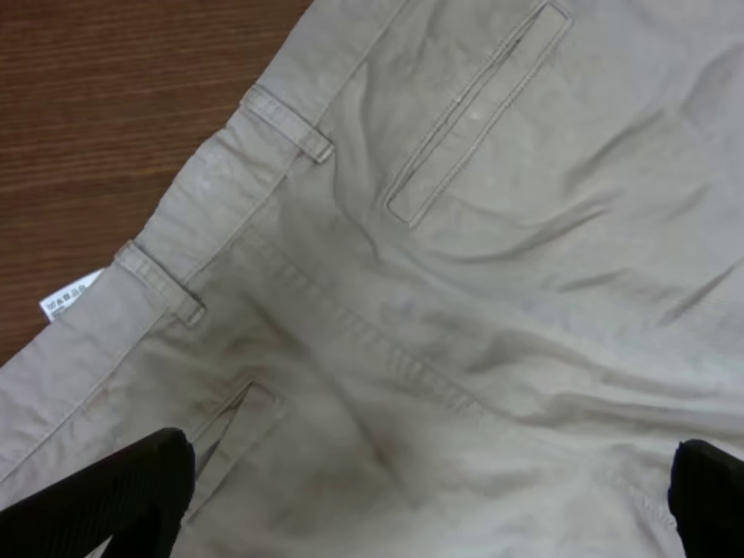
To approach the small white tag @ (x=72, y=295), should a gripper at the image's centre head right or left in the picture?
left
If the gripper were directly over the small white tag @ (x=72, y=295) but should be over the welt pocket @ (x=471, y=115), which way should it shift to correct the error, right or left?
right
